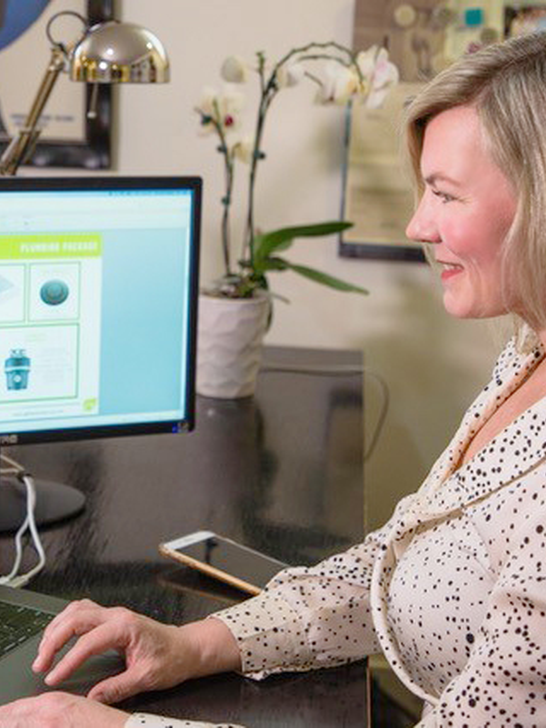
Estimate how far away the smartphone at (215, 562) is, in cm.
152.2
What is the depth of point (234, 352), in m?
2.21
